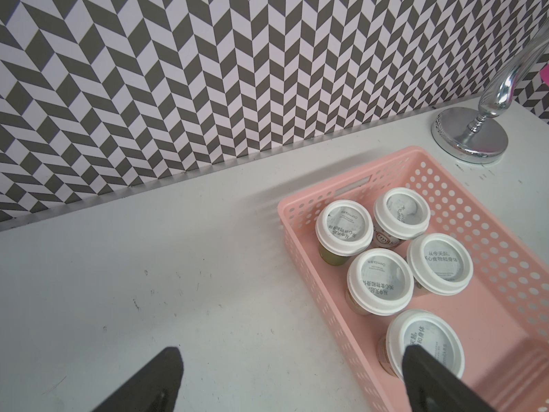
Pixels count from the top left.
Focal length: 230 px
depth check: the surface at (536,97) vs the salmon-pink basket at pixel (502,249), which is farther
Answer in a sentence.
Seen from the camera, of the surface at (536,97) and the salmon-pink basket at pixel (502,249) the further one is the surface at (536,97).
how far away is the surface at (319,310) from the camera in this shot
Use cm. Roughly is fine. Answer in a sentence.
The surface at (319,310) lies at roughly 31 centimeters from the camera.
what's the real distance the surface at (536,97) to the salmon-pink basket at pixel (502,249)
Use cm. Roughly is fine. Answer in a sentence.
The estimated distance from the salmon-pink basket at pixel (502,249) to the surface at (536,97) is 62 centimeters.
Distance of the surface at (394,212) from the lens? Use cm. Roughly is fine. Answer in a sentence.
In this image, the depth of the surface at (394,212) is roughly 31 centimeters.
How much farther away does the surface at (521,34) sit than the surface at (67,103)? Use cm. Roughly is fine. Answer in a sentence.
Relative to the camera, the surface at (521,34) is deeper than the surface at (67,103) by 21 centimeters.
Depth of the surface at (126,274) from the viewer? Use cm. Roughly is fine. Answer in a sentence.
In this image, the depth of the surface at (126,274) is roughly 33 centimeters.
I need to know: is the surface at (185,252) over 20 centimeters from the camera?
Yes
